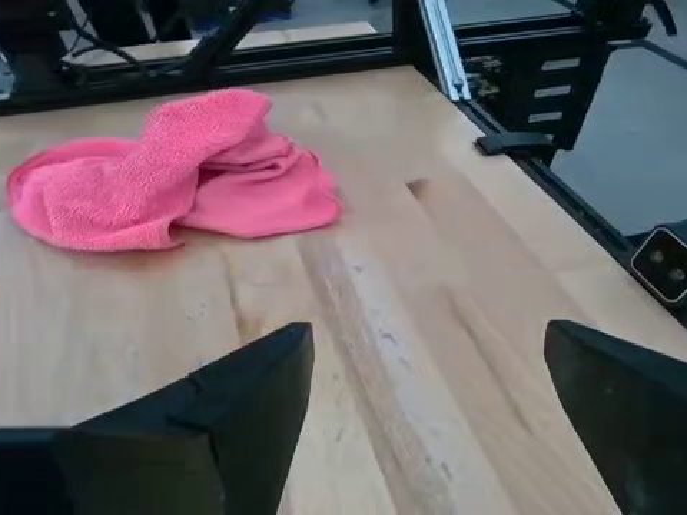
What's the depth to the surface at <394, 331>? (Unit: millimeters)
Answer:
273 mm
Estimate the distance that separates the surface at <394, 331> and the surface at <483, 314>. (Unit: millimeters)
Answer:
56 mm
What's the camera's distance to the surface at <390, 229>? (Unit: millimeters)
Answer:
333 mm
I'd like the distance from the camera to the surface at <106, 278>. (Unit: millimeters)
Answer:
321 mm
